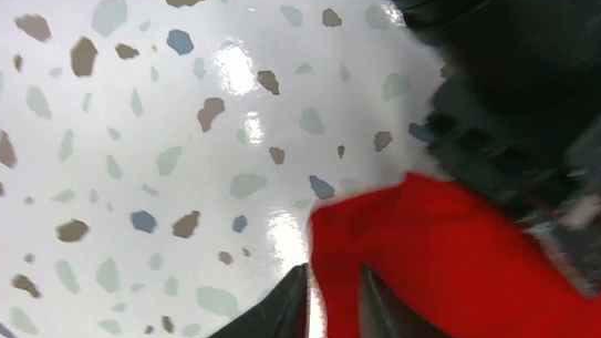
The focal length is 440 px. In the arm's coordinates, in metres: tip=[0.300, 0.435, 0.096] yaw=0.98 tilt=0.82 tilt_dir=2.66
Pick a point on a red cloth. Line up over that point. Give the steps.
Red cloth: pixel (498, 317)
Spot straight below the gripper: (349, 252)
Gap right in the image: about 0.069 m
Gap up in the image: about -0.028 m
Image right, in the arm's axes = (cos(yaw), sin(yaw)) = (cos(0.98), sin(0.98)) = (0.557, 0.830)
Image up, in the arm's axes = (-sin(yaw), cos(yaw)) = (-0.830, 0.557)
Move = gap right * image right + gap up * image up = 0.069 * (0.557, 0.830) + (-0.028) * (-0.830, 0.557) = (0.062, 0.042) m
Goal = tip + move = (0.300, 0.435) + (0.062, 0.042) = (0.362, 0.477) m
Length of the move = sqrt(0.062^2 + 0.042^2) = 0.075 m
Lined up to begin with (within 0.02 m)? 0.075 >= 0.02, so no
